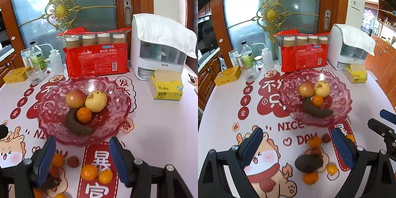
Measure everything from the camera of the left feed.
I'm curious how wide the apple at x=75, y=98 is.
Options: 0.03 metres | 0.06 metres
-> 0.06 metres
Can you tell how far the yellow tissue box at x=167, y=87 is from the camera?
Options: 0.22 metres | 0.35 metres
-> 0.35 metres
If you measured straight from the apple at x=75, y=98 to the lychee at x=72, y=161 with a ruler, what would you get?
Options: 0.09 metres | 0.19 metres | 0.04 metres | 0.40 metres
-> 0.19 metres
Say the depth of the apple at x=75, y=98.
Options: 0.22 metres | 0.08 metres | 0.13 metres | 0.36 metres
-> 0.36 metres
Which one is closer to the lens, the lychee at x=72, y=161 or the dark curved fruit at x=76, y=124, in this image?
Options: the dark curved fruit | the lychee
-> the lychee
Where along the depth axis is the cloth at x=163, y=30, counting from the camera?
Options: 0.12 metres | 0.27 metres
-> 0.27 metres
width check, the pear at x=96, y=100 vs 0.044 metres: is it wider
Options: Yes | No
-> Yes
